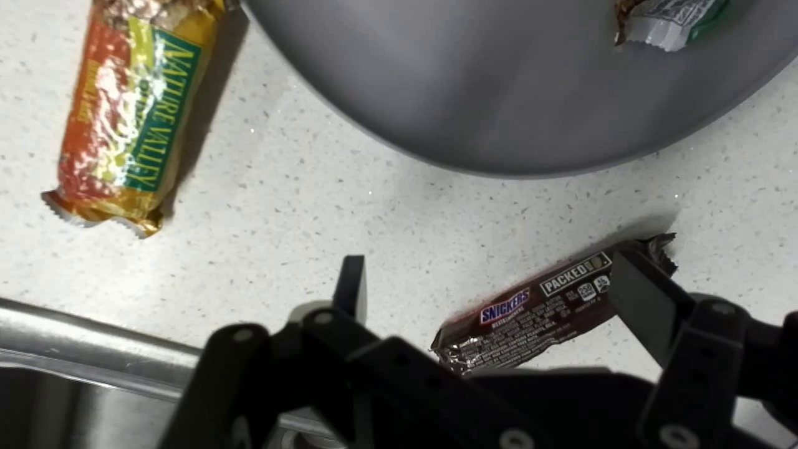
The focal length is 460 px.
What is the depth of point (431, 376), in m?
0.084
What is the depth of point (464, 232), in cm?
23.7
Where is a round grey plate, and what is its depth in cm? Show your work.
Position in the image: (491, 83)
Edge pixels: (315, 88), (758, 88)
Size in the image = 758 - 315 = 443 px
Physical size ~ 18.8 cm
Depth = focal length * physical size / size in the image = 460 * 18.8 / 443 = 19.5 cm
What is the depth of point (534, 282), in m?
0.248
